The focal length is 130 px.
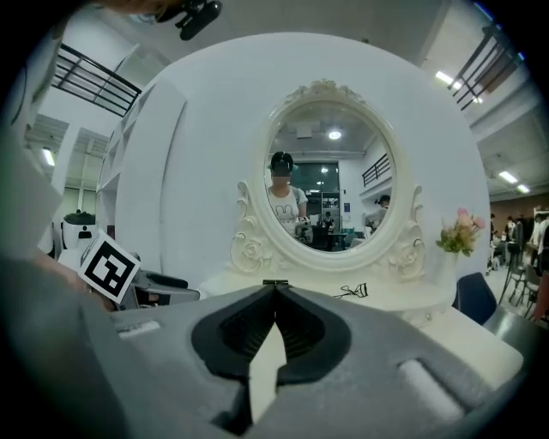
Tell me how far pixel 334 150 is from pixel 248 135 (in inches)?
13.67

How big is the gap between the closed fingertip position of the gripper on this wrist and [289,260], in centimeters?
29.6

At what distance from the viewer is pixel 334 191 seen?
0.413m

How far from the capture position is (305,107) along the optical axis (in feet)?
1.368

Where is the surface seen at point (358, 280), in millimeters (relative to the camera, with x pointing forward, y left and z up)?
(330, -252, -187)

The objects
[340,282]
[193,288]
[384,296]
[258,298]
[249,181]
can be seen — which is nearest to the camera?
[258,298]

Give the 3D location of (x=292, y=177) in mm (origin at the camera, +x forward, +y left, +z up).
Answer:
(431, -63, 145)

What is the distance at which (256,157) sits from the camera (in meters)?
0.424

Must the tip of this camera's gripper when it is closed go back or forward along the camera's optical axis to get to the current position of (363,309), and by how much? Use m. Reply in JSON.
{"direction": "back", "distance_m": 0.051}

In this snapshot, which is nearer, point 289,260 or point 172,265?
point 289,260

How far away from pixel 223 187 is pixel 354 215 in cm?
50.3

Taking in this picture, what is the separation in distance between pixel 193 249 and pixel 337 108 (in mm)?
874

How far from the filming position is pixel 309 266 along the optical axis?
1.187 feet

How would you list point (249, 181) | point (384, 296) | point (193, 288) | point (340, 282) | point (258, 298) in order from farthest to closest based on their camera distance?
point (193, 288) > point (249, 181) > point (340, 282) > point (384, 296) > point (258, 298)

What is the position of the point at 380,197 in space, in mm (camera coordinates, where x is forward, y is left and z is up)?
(372, -365, 74)

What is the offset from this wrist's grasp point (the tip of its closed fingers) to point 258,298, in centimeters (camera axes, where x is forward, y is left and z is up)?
(-2.7, 0.4, -0.1)

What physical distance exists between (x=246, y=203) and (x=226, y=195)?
0.127m

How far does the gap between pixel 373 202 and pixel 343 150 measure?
21.4 cm

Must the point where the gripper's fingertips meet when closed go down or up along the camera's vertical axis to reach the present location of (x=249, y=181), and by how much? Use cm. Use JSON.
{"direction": "up", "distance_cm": 17.9}

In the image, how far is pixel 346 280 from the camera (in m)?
0.340

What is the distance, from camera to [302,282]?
37.5 cm

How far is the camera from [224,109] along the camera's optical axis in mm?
528

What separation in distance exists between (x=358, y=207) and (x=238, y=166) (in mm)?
470

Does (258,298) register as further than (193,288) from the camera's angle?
No

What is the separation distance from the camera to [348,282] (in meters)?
0.336

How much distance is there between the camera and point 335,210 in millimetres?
408

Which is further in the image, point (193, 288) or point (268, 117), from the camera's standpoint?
point (193, 288)
